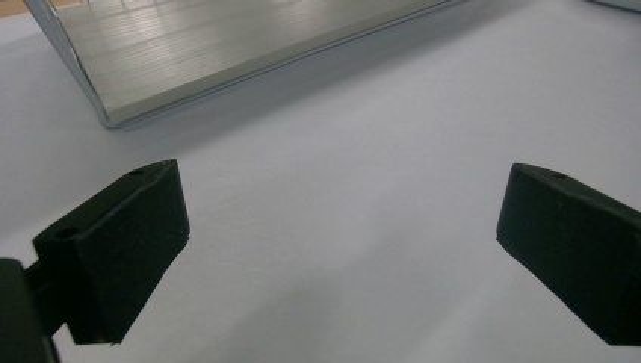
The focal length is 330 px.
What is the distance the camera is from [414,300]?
5.69 inches

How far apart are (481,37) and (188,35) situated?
0.247 meters

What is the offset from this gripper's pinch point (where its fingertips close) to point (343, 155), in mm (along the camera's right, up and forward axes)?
(4, 18, 86)

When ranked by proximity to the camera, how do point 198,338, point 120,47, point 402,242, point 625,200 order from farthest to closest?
point 120,47 → point 625,200 → point 402,242 → point 198,338

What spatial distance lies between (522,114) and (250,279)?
210 millimetres

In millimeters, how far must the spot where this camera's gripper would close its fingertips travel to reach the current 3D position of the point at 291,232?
62

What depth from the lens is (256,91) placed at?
231mm

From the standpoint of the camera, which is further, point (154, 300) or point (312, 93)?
point (312, 93)

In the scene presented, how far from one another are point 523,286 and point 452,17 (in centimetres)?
26.1

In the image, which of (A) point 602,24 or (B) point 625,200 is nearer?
(B) point 625,200

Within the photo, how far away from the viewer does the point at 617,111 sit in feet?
0.757

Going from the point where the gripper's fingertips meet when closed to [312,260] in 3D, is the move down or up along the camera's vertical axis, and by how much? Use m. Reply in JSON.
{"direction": "down", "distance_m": 0.035}

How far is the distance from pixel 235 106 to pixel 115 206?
0.164 m

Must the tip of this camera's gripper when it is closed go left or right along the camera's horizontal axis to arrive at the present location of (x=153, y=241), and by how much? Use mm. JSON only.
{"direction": "left", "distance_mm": 49}

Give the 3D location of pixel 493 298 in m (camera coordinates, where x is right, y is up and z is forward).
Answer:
(0.077, -0.052, 0.146)

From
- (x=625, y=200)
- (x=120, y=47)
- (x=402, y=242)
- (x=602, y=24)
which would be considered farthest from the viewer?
(x=602, y=24)

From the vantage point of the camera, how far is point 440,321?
0.456 ft

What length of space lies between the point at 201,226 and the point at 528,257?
5.46 inches

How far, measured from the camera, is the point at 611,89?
246 millimetres

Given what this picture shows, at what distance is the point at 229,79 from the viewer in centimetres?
22.6

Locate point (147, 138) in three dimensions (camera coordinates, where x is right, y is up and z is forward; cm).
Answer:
(-10.6, 2.7, 20.0)

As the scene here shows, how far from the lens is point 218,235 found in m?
0.161

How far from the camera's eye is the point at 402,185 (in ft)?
0.604

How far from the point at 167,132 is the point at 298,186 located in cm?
9.3

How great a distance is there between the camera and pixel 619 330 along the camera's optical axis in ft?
0.205

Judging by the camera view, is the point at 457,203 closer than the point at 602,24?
Yes

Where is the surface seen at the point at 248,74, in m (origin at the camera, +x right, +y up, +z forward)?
(-0.051, 0.076, 0.234)
